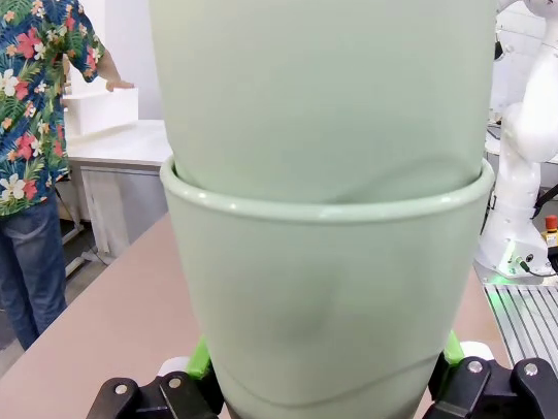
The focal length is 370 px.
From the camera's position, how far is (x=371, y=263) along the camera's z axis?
0.065 meters

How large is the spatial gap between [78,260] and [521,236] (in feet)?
7.602

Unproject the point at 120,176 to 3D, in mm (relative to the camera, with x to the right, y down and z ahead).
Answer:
(-878, -177, 1939)

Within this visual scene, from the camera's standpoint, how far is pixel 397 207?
6.1 centimetres

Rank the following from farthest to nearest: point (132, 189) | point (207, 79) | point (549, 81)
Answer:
point (132, 189)
point (549, 81)
point (207, 79)

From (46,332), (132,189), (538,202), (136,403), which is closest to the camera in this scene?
(136,403)

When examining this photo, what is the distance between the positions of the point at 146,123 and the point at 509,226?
59.50 inches

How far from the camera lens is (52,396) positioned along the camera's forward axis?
327 millimetres

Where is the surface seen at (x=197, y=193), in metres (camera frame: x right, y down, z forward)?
(-0.015, -0.003, 0.068)

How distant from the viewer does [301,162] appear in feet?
0.201

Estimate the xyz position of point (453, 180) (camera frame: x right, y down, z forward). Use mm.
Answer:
(33, -6, 65)

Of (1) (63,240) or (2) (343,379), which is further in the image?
(1) (63,240)

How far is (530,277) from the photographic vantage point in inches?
29.58

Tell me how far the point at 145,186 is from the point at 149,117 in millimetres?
426

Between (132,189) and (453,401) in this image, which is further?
(132,189)

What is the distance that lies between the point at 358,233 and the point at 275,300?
0.021 meters

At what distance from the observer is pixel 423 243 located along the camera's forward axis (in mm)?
64

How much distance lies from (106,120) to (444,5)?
1.530 metres

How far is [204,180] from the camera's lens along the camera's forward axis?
7.0 centimetres

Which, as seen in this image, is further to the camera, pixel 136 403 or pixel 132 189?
pixel 132 189

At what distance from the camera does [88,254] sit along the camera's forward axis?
2200 mm

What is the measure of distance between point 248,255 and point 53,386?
0.421 meters

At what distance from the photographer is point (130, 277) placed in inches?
21.71
